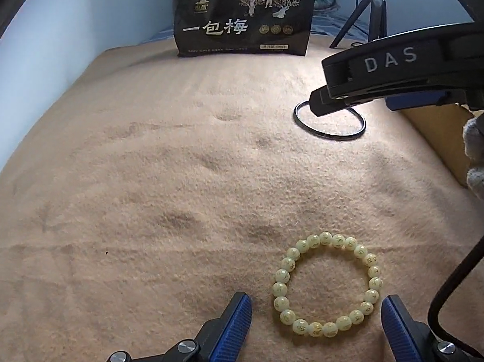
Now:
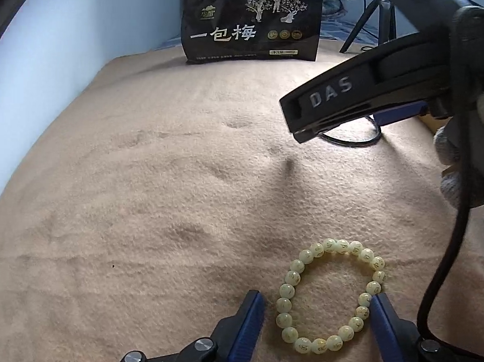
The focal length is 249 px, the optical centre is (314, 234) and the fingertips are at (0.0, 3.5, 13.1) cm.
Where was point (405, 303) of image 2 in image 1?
[385, 288]
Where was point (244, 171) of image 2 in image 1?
[232, 162]
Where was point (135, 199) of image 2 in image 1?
[128, 189]
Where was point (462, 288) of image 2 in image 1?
[441, 277]
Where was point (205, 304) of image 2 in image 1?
[193, 286]
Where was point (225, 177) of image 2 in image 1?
[215, 167]
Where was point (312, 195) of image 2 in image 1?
[297, 185]
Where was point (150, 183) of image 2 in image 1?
[143, 173]
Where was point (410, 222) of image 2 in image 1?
[390, 212]
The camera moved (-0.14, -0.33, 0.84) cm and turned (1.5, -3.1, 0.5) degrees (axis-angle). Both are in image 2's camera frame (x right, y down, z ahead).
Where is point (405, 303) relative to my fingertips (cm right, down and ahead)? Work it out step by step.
Match in image 1: (385, 288)
Lens distortion: small
With the camera's turn undone = (385, 288) rotated by (-1.5, 3.1, -0.5) degrees = (401, 295)
Parallax in y = 295 - 303 = -8 px, too small to triangulate
Depth by eye ≈ 12.4 cm
Right of the camera ≈ 4.9 cm
Down from the camera ≈ 3.7 cm
From the fingertips = (right, down, depth) - fingertips = (4.9, 3.7, 12.4) - (0.0, 3.5, 13.1) = (4.9, 0.2, -0.7) cm
If I closed now, would that point be between the fingertips? maybe
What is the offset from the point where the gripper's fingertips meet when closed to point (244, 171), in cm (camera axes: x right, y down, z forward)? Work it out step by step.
Match in image 1: (232, 162)
Lens distortion: small
With the camera's turn undone = (232, 162) rotated by (-1.5, 3.1, -0.5) degrees = (247, 171)
Parallax in x = 247 - 244 = 3 px, too small to triangulate
Depth by eye ≈ 16.6 cm
Right of the camera ≈ -4.9 cm
Down from the camera ≈ -4.4 cm
From the fingertips = (right, down, depth) - fingertips = (-4.9, -4.4, 16.6) - (0.0, 3.5, 13.1) = (-4.9, -7.9, 3.5) cm
If I closed now, would that point be between the fingertips? no
